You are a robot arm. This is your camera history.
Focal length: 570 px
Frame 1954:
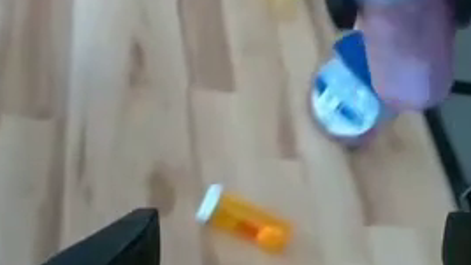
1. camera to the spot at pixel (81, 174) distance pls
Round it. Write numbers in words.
Thirty-nine centimetres
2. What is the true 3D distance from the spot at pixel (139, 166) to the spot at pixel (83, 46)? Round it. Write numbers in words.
Twelve centimetres
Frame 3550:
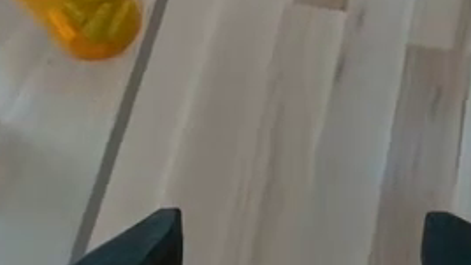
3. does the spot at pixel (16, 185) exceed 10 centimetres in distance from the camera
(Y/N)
Y
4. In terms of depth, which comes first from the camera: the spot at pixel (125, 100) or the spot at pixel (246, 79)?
The spot at pixel (125, 100)
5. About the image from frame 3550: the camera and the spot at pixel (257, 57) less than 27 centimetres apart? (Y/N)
N
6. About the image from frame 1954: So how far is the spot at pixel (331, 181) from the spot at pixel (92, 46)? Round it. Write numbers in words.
Twenty-two centimetres
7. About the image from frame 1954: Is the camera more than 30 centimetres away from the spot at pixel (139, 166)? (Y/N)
Y
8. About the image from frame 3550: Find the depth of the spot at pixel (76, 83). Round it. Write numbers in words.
Twenty-four centimetres
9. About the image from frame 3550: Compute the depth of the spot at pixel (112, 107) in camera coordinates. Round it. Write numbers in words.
Twenty-four centimetres
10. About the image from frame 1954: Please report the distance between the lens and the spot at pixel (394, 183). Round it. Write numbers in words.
Forty-eight centimetres
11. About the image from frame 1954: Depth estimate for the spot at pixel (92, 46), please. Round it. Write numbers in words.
Forty-six centimetres
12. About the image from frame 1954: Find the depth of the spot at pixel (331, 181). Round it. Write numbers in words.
Forty-six centimetres
